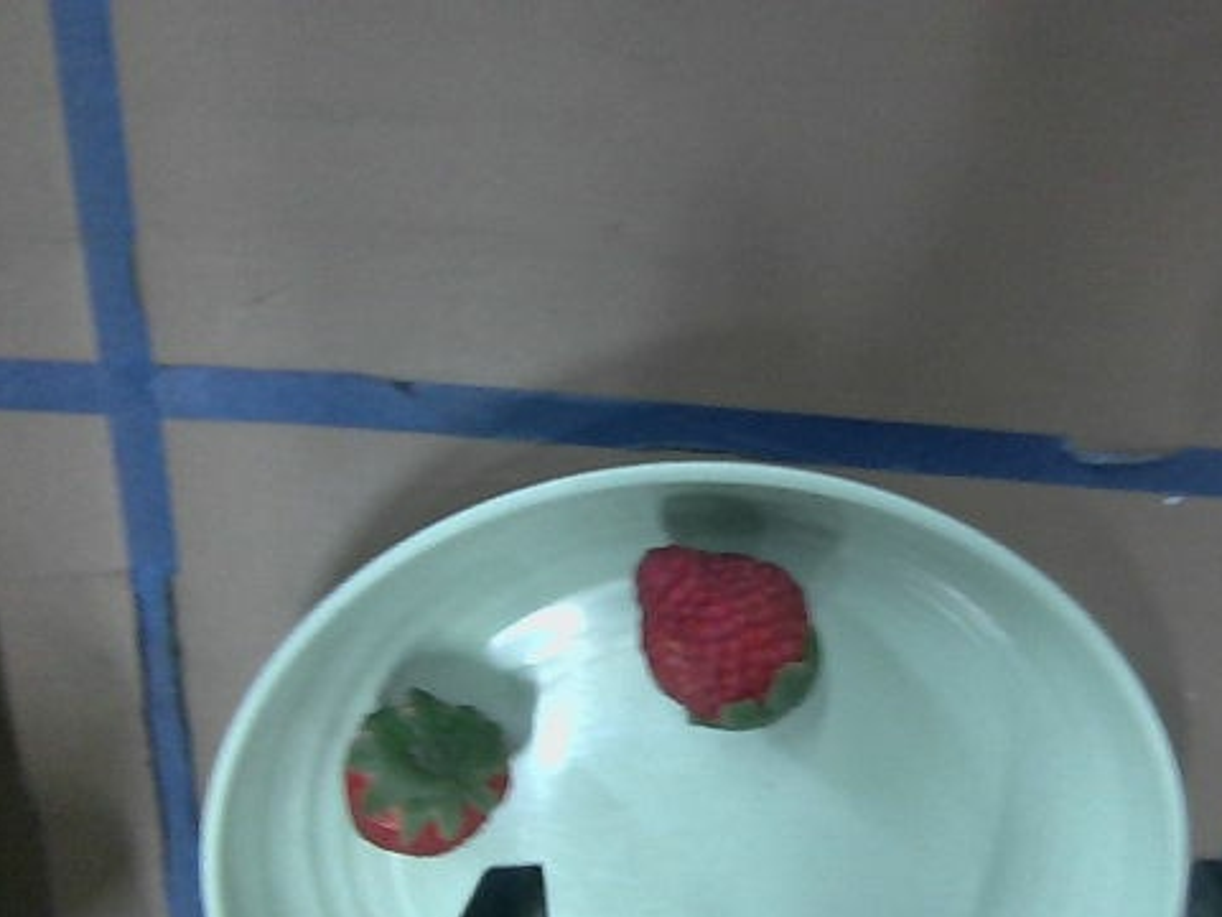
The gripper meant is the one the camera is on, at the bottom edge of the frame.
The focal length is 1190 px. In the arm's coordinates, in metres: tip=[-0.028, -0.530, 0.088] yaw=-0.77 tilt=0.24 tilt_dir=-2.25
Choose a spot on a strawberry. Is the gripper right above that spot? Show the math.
Strawberry: pixel (729, 643)
Going straight down, the gripper lands at: (838, 629)
Gap right in the image ≈ -0.020 m
Gap up in the image ≈ 0.011 m
Image right, in the arm's axes = (cos(yaw), sin(yaw)) = (cos(-0.77), sin(-0.77)) = (0.718, -0.696)
Image up, in the arm's axes = (-sin(yaw), cos(yaw)) = (0.696, 0.718)
Move = gap right · image right + gap up · image up = -0.020 · (0.718, -0.696) + 0.011 · (0.696, 0.718) = (-0.007, 0.022) m
Goal = tip + move = (-0.028, -0.530) + (-0.007, 0.022) = (-0.035, -0.508) m
Length of the move = √((-0.007)² + 0.022²) = 0.023 m
Lined up (within 0.02 m)? 0.023 ≥ 0.02, so no
